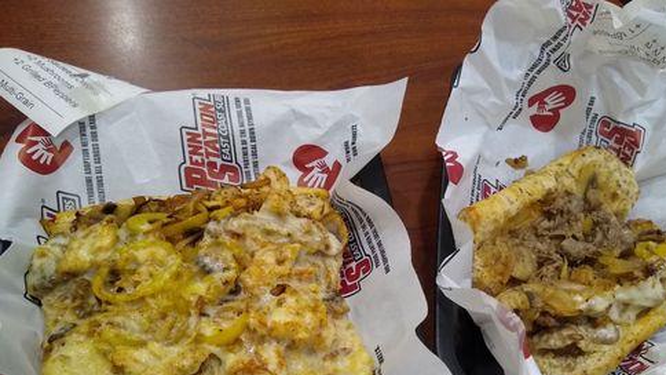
Measured from the camera, the chicken cheese steak sandwich at pixel [193, 312] is 529 mm away.
